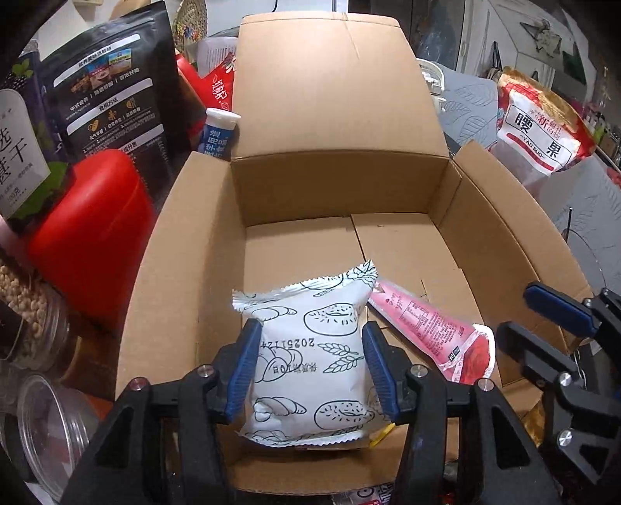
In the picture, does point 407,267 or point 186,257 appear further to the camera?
point 407,267

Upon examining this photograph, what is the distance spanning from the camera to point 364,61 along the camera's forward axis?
0.653 feet

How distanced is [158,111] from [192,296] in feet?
0.570

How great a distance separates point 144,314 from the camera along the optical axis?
0.270ft

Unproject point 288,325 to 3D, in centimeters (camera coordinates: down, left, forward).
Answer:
(2.9, 1.0, 10.7)

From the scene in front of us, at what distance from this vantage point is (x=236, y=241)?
0.208 metres

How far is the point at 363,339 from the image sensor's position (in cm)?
10.5

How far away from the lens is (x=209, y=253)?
0.447 feet

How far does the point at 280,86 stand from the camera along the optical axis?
0.194m

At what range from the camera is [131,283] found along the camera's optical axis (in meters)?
0.120

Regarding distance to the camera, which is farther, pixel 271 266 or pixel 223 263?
pixel 271 266

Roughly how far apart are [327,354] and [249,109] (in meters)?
0.222

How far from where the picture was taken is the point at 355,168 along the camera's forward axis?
22.1 cm

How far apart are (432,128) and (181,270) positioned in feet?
0.897

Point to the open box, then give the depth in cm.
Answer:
(485, 241), 18.5 cm

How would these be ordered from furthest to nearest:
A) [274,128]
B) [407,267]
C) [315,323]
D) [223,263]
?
1. [407,267]
2. [274,128]
3. [223,263]
4. [315,323]

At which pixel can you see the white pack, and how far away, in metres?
(311, 361), 0.098 metres

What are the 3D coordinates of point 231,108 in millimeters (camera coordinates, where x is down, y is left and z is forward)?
(-154, 78, 194)

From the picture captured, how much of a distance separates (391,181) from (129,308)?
0.253m
